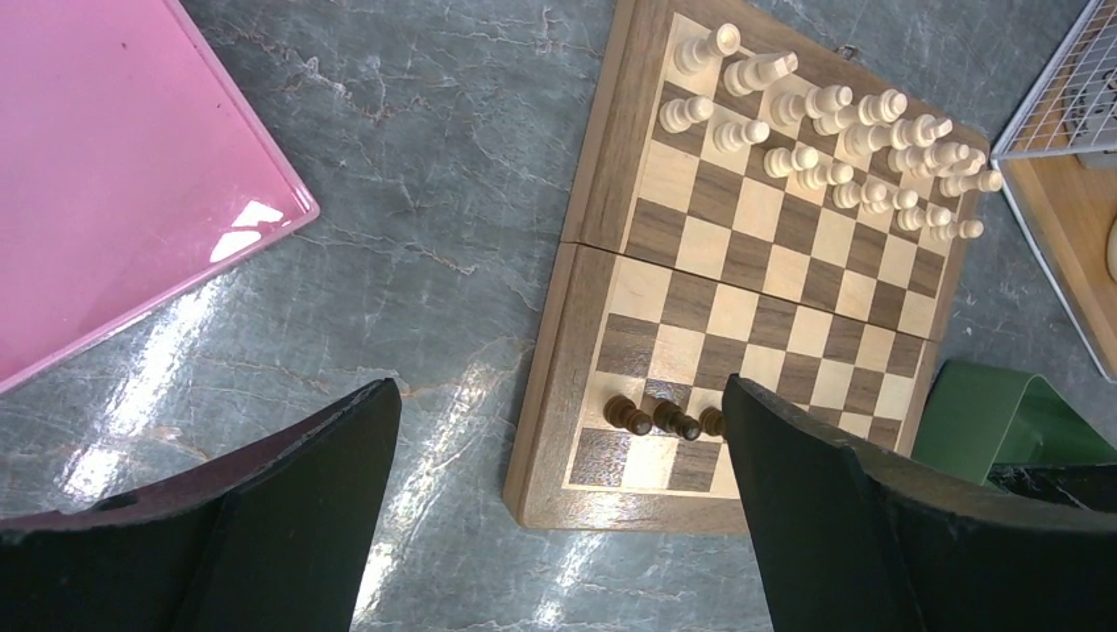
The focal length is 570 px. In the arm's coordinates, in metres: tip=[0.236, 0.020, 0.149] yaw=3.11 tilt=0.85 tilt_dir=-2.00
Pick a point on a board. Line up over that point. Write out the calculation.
Board: pixel (723, 277)
Where the gripper would land: (445, 326)
Offset right in the image ~ 0.145 m
Offset up in the image ~ 0.022 m
Image right, in the arm's axes = (cos(yaw), sin(yaw)) = (cos(3.11), sin(3.11)) = (-1.000, 0.032)
Image up, in the arm's axes = (-sin(yaw), cos(yaw)) = (-0.032, -1.000)
Move = offset right * image right + offset up * image up = 0.145 * (-1.000, 0.032) + 0.022 * (-0.032, -1.000) = (-0.146, -0.017) m
Target = tip + move = (0.236, 0.020) + (-0.146, -0.017) = (0.090, 0.003) m
Length of the move = sqrt((-0.146)**2 + (-0.017)**2) = 0.147 m
Lined up already (within 0.02 m)? 0.147 >= 0.02, so no
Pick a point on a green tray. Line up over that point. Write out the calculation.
Green tray: pixel (999, 418)
Where the gripper would land: (445, 326)
Offset right in the image ~ 0.369 m
Offset up in the image ~ -0.078 m
Image right, in the arm's axes = (cos(yaw), sin(yaw)) = (cos(3.11), sin(3.11)) = (-1.000, 0.032)
Image up, in the arm's axes = (-sin(yaw), cos(yaw)) = (-0.032, -1.000)
Move = offset right * image right + offset up * image up = 0.369 * (-1.000, 0.032) + (-0.078) * (-0.032, -1.000) = (-0.367, 0.090) m
Target = tip + move = (0.236, 0.020) + (-0.367, 0.090) = (-0.131, 0.110) m
Length of the move = sqrt((-0.367)**2 + 0.090**2) = 0.378 m
Lined up already (within 0.02 m)? 0.378 >= 0.02, so no
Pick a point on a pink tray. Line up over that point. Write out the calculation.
Pink tray: pixel (153, 187)
Where the gripper would land: (445, 326)
Offset right in the image ~ -0.114 m
Offset up in the image ~ 0.060 m
Image right, in the arm's axes = (cos(yaw), sin(yaw)) = (cos(3.11), sin(3.11)) = (-1.000, 0.032)
Image up, in the arm's axes = (-sin(yaw), cos(yaw)) = (-0.032, -1.000)
Move = offset right * image right + offset up * image up = -0.114 * (-1.000, 0.032) + 0.060 * (-0.032, -1.000) = (0.112, -0.064) m
Target = tip + move = (0.236, 0.020) + (0.112, -0.064) = (0.348, -0.044) m
Length of the move = sqrt(0.112**2 + (-0.064)**2) = 0.129 m
Lined up already (within 0.02 m)? 0.129 >= 0.02, so no
